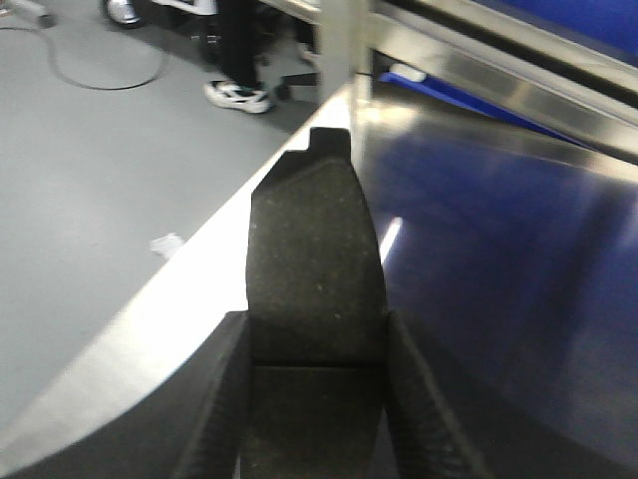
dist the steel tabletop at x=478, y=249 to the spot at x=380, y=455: 185 millimetres
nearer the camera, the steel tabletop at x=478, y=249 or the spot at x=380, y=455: The spot at x=380, y=455
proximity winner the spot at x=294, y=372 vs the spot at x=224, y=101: The spot at x=294, y=372
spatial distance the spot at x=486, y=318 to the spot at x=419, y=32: 324 millimetres
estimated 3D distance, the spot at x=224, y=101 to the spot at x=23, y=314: 1007 millimetres
